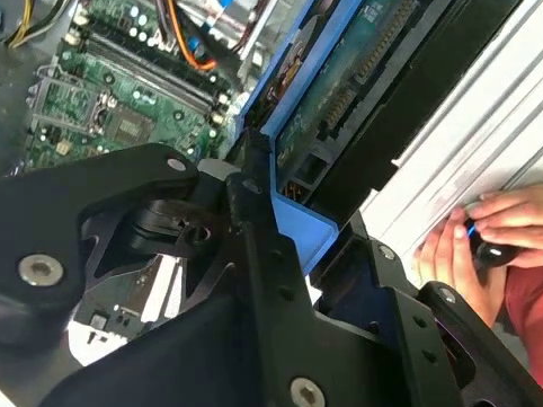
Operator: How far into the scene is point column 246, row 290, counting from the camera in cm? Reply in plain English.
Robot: Its depth is about 8.0 cm.
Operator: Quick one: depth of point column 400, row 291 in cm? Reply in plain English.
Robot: Around 10.2 cm.
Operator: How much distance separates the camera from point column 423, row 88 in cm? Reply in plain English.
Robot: I'd estimate 10.7 cm.
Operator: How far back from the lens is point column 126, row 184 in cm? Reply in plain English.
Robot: I'd say 9.3 cm.
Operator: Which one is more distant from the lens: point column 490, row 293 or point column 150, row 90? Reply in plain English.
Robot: It's point column 490, row 293.
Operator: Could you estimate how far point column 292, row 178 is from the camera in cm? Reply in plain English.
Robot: Its depth is about 12.6 cm.
